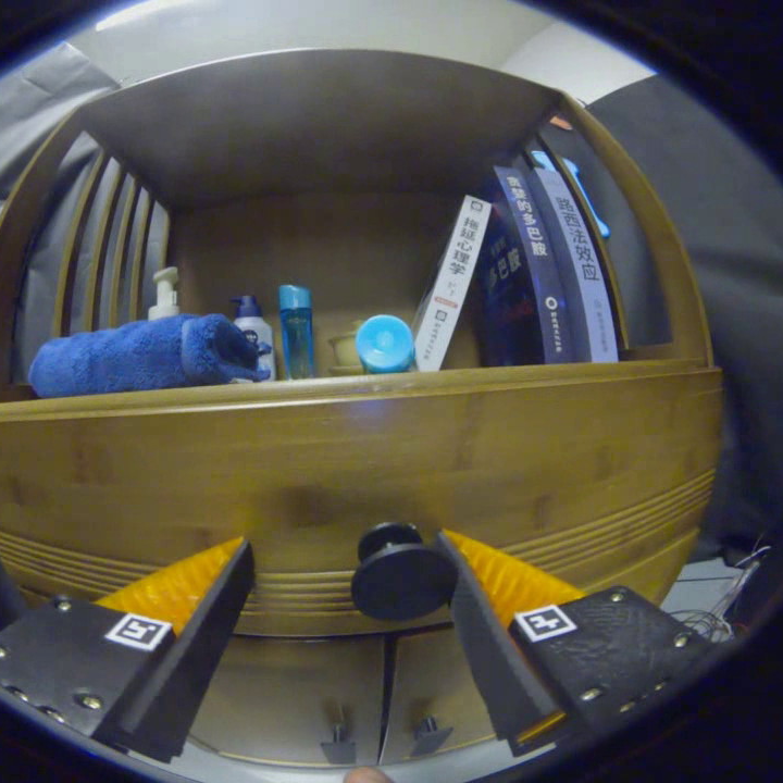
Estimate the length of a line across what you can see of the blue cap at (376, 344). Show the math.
Actual size ≈ 3.3 cm
Edges: (355, 344), (413, 344)
Apparent size = 413 − 355 = 58 px
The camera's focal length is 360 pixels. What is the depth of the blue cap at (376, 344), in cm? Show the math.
Distance from the camera = focal length × actual size / apparent size = 360 × 3.3 / 58 = 20.5 cm
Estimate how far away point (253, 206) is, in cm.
49.0
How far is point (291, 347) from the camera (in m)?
0.43
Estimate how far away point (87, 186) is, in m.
0.23
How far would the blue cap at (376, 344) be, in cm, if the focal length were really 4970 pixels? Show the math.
Distance from the camera = focal length × actual size / apparent size = 4970 × 3.3 / 58 = 282.8 cm
